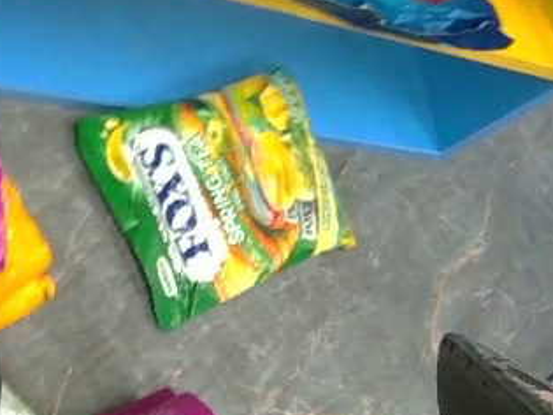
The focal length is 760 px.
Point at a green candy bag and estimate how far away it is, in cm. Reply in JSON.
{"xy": [204, 162], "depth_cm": 47.0}
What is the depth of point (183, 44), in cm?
51.2
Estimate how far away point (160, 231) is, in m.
0.458
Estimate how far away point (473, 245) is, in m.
0.616
